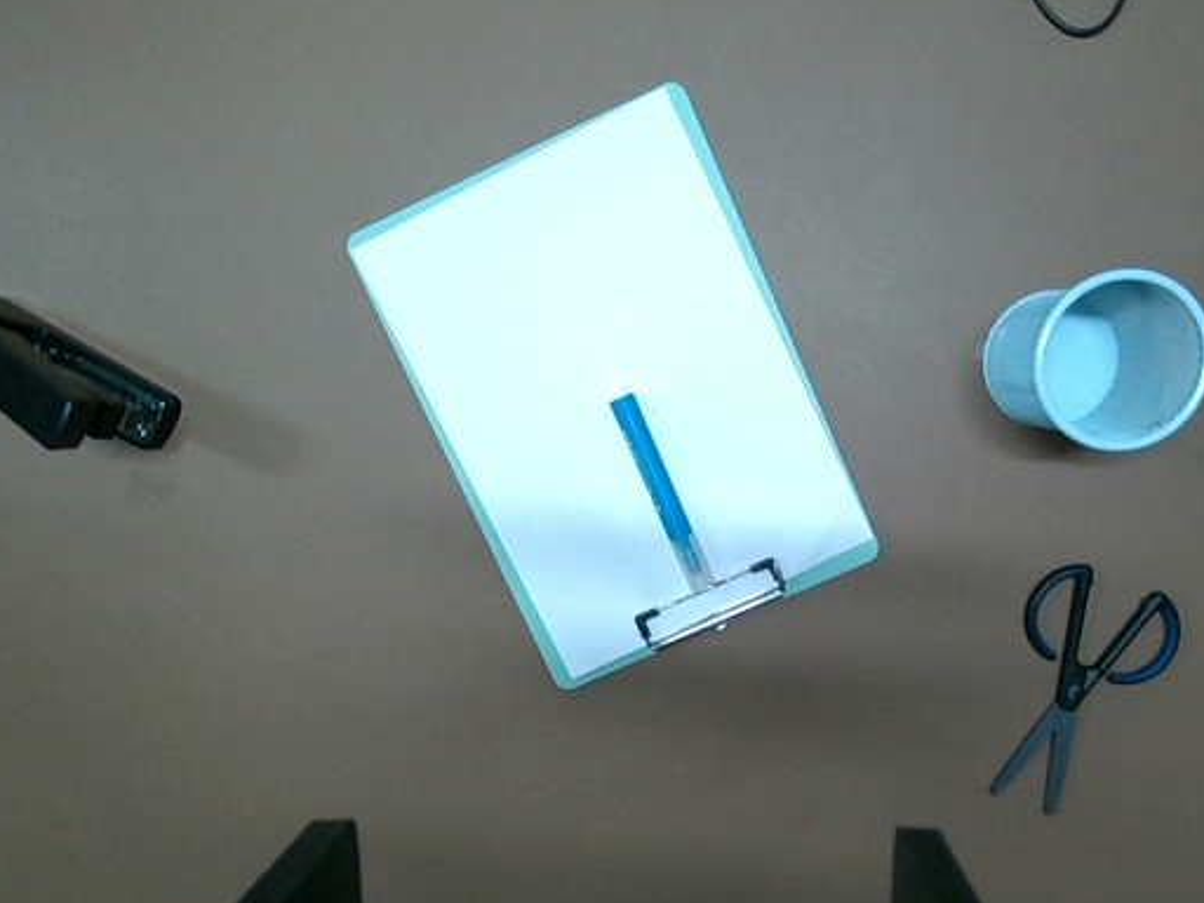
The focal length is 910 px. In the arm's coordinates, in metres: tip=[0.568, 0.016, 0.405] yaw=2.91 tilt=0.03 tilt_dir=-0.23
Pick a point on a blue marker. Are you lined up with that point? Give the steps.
Blue marker: pixel (629, 415)
Going straight down, the gripper lands at: (689, 541)
Gap right in the picture ≈ -0.035 m
Gap up in the picture ≈ 0.078 m
Picture right, in the arm's axes = (cos(yaw), sin(yaw)) = (cos(2.91), sin(2.91)) = (-0.973, 0.230)
Picture up, in the arm's axes = (-sin(yaw), cos(yaw)) = (-0.230, -0.973)
Move = gap right × picture right + gap up × picture up = -0.035 × (-0.973, 0.230) + 0.078 × (-0.230, -0.973) = (0.016, -0.084) m
Goal = tip + move = (0.568, 0.016) + (0.016, -0.084) = (0.584, -0.068) m
Distance to move = √(0.016² + (-0.084)²) = 0.086 m
Lined up (within 0.02 m)? 0.086 ≥ 0.02, so no
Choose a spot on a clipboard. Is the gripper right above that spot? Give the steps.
Clipboard: pixel (586, 273)
Going straight down, the gripper lands at: (689, 541)
Gap right in the picture ≈ -0.059 m
Gap up in the picture ≈ 0.163 m
Picture right, in the arm's axes = (cos(yaw), sin(yaw)) = (cos(2.91), sin(2.91)) = (-0.973, 0.230)
Picture up, in the arm's axes = (-sin(yaw), cos(yaw)) = (-0.230, -0.973)
Move = gap right × picture right + gap up × picture up = -0.059 × (-0.973, 0.230) + 0.163 × (-0.230, -0.973) = (0.020, -0.172) m
Goal = tip + move = (0.568, 0.016) + (0.020, -0.172) = (0.588, -0.156) m
Distance to move = √(0.020² + (-0.172)²) = 0.173 m
Lined up (within 0.02 m)? 0.173 ≥ 0.02, so no
